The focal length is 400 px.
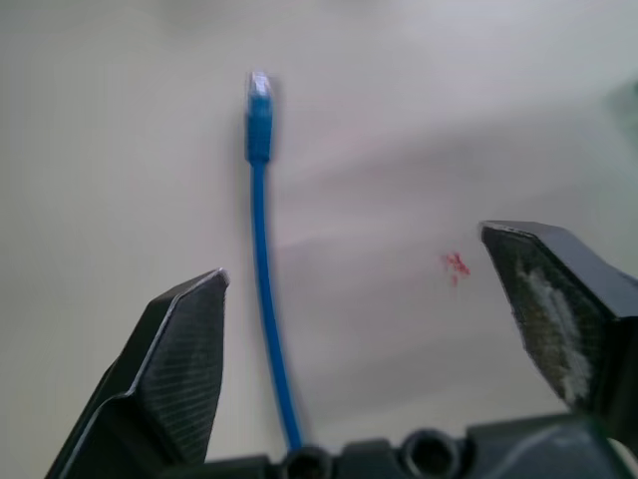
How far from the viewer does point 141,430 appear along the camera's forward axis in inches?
2.53

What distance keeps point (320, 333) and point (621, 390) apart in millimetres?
100

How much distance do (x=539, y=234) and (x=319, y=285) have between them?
0.090 m

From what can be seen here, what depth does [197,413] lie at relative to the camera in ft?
0.249

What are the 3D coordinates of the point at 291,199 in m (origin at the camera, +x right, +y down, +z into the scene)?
(-0.009, -0.017, 0.166)

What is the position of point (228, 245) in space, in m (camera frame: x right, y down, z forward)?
(-0.035, 0.003, 0.163)

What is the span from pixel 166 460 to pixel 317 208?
0.368ft

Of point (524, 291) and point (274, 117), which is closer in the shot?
point (524, 291)

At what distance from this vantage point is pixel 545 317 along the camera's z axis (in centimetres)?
7.6

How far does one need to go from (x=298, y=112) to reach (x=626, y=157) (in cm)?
13.8

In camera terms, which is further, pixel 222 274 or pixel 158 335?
pixel 222 274

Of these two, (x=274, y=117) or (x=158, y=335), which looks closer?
(x=158, y=335)

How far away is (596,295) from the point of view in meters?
0.062

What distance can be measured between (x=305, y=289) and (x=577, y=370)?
10.1 centimetres

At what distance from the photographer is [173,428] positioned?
68 millimetres

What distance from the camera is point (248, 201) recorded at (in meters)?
0.167

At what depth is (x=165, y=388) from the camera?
6.8 centimetres

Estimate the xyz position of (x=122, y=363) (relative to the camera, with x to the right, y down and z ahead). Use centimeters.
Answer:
(-3.2, 2.1, 6.5)

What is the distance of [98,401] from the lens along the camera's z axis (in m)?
0.060

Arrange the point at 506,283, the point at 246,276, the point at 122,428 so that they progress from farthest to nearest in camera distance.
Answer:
the point at 246,276, the point at 506,283, the point at 122,428

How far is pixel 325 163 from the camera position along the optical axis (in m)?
0.168

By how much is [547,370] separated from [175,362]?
0.234 ft

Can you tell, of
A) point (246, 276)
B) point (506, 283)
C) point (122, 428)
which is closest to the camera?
point (122, 428)
